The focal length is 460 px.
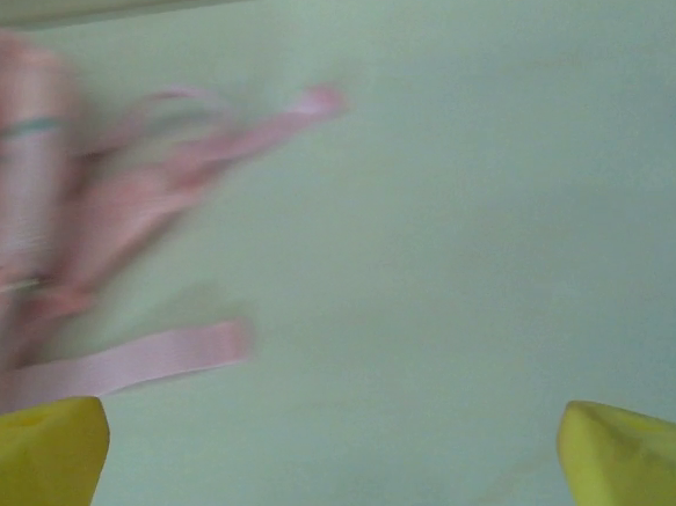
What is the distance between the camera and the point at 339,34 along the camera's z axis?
1.235 feet

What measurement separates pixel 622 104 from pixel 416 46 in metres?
0.156

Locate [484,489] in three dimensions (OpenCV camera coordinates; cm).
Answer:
(7.0, 11.4, 21.7)

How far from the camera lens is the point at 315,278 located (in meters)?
0.273

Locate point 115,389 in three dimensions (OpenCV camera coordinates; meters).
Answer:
(-0.123, 0.075, 0.245)

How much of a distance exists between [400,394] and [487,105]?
216 mm

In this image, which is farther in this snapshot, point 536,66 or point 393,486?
point 536,66

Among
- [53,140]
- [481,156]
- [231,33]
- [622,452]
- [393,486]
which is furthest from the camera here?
[231,33]

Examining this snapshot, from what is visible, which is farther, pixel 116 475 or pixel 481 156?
pixel 481 156

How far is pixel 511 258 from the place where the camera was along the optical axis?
0.273 metres

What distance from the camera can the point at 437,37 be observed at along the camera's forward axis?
36.9 centimetres

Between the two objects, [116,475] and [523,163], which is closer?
[116,475]

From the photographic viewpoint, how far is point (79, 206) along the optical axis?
0.270m

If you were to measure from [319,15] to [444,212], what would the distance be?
0.722 feet

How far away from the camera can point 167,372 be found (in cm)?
24.7

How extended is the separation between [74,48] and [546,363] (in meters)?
0.438

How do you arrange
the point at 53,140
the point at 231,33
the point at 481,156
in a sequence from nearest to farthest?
the point at 53,140 < the point at 481,156 < the point at 231,33

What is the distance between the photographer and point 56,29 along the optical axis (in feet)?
1.316

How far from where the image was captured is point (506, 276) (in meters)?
0.269

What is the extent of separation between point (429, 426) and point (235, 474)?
101 millimetres

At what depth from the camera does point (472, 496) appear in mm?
216

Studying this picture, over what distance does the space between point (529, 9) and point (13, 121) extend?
1.285ft

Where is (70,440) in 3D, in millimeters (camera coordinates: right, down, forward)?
(-49, 35, 81)
